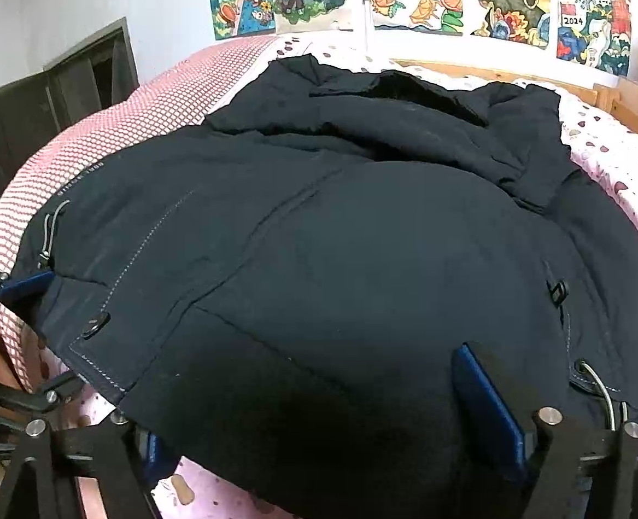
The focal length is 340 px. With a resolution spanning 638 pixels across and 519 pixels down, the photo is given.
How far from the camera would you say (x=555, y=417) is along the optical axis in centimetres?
6.5

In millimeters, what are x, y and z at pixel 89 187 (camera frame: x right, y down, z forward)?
(-183, -56, 221)

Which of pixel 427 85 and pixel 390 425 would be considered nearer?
pixel 390 425

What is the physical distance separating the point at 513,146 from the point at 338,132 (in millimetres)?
189

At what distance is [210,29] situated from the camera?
0.954 meters

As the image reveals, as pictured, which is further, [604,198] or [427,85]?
[427,85]

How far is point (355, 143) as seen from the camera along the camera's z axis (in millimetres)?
310

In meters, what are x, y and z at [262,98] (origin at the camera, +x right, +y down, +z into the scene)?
(-0.082, -0.225, 0.438)

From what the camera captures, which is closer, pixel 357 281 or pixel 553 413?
pixel 553 413

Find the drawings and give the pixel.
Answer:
(588, 8)

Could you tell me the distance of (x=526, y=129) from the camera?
0.333 m

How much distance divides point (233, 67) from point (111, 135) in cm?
27.8

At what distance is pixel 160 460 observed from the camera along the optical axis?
72 millimetres

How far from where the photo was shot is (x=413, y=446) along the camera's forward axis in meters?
0.091

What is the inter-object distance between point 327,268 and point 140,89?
0.620 meters

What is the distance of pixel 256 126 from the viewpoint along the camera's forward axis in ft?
1.190

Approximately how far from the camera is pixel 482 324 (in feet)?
0.383
